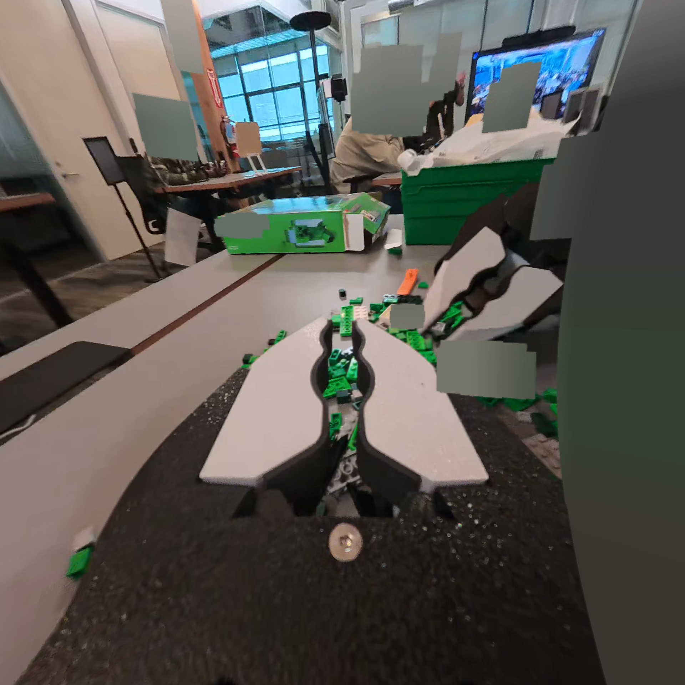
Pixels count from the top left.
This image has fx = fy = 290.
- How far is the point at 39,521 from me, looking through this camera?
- 17 centimeters
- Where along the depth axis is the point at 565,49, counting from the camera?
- 406 centimeters
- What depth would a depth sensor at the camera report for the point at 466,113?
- 493 centimeters
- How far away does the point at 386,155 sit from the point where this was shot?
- 188 centimeters
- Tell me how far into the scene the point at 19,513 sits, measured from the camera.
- 18 centimeters
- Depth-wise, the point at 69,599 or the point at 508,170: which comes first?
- the point at 69,599
